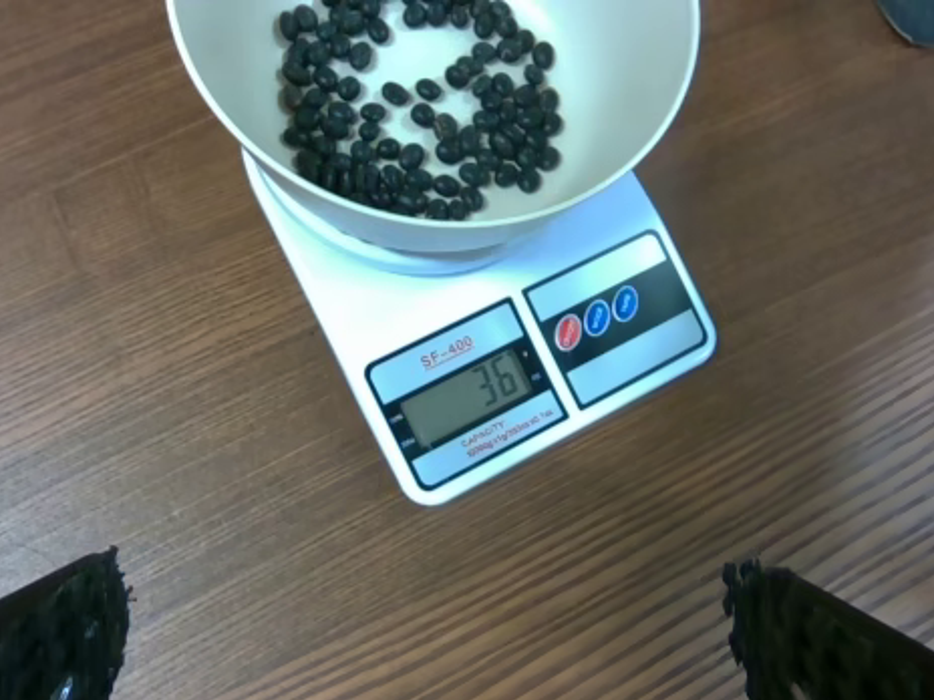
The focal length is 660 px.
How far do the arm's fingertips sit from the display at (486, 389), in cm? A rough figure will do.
around 17 centimeters
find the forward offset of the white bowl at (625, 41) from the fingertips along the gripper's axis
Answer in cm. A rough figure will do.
around 20 centimeters
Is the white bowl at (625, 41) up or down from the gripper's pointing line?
up
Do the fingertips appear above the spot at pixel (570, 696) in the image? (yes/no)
yes
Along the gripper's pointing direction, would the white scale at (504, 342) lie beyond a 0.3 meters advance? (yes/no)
no
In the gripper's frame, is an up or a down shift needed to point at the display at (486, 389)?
down
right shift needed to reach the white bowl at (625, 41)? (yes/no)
yes
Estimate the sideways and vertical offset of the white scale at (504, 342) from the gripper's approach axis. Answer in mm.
right: 25 millimeters, down: 37 millimeters
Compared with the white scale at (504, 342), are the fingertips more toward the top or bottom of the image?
bottom
